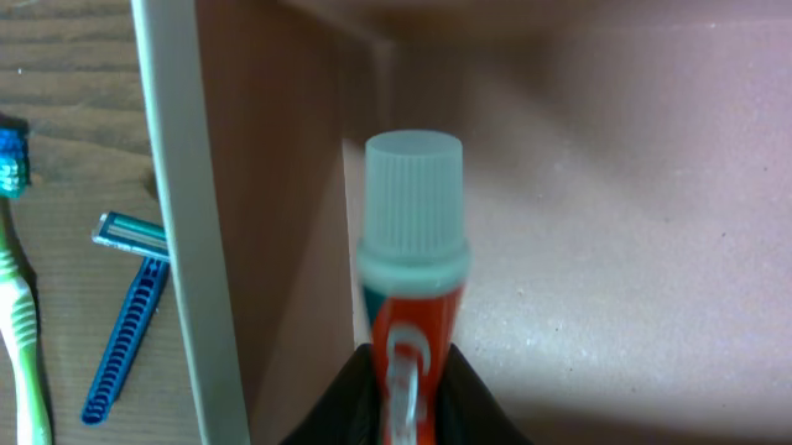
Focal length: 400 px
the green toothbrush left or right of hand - left
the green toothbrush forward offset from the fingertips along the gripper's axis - 73 mm
